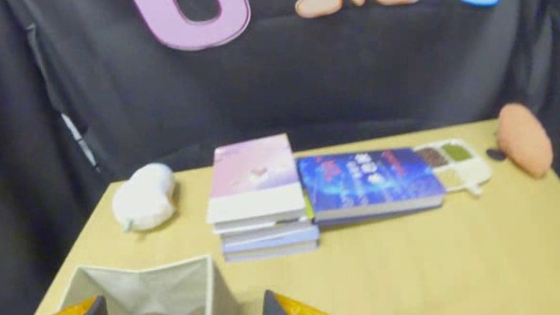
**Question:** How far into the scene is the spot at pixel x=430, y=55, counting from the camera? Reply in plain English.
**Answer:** The spot at pixel x=430, y=55 sits 75.0cm from the camera.

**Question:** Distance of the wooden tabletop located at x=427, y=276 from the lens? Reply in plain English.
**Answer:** The camera sees the wooden tabletop located at x=427, y=276 at a depth of 41.9cm.

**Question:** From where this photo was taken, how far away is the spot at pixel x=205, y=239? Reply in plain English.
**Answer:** From the lens, the spot at pixel x=205, y=239 is about 57.6cm away.

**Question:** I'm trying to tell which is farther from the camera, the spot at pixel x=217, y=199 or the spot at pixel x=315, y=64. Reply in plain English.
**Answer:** When the spot at pixel x=217, y=199 and the spot at pixel x=315, y=64 are compared by camera distance, the farther is the spot at pixel x=315, y=64.

